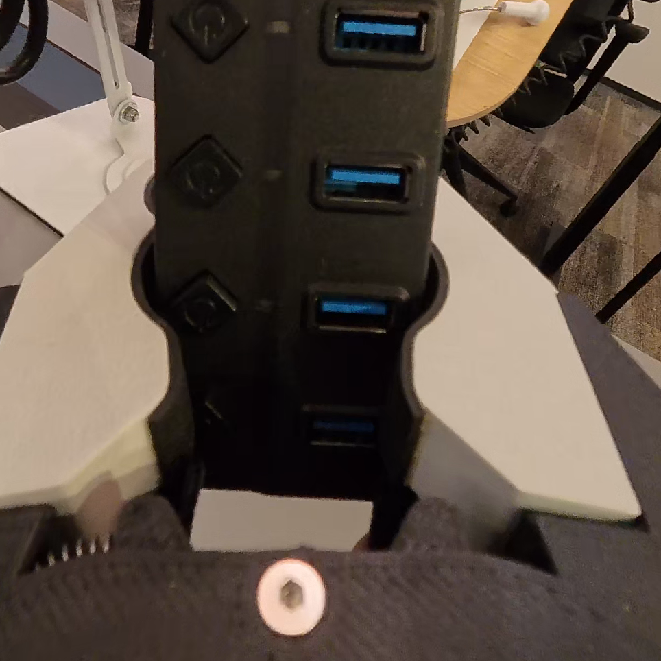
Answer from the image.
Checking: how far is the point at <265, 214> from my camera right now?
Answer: It's 85 millimetres away.
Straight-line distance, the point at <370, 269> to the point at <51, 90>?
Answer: That's roughly 438 millimetres.
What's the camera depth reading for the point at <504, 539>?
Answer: 73 millimetres or so.
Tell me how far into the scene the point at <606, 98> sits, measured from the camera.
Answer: Maybe 3659 millimetres.
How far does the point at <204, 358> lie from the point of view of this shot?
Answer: It's about 96 millimetres away.
